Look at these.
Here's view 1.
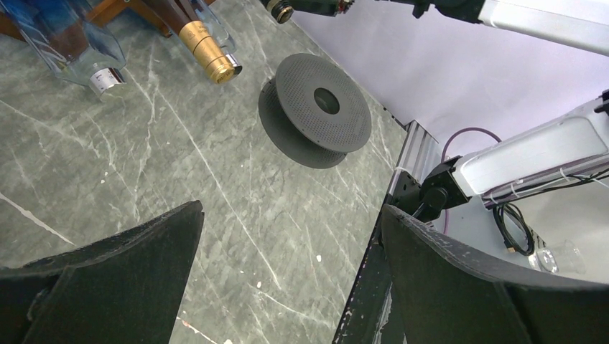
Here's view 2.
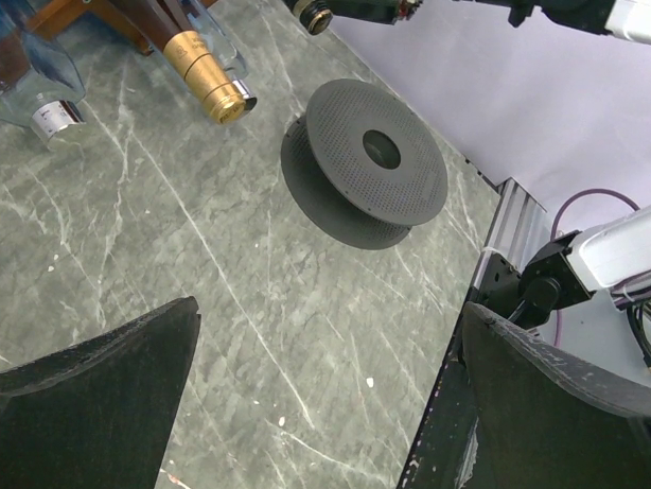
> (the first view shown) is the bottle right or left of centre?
left
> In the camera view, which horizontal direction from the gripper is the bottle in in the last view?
left
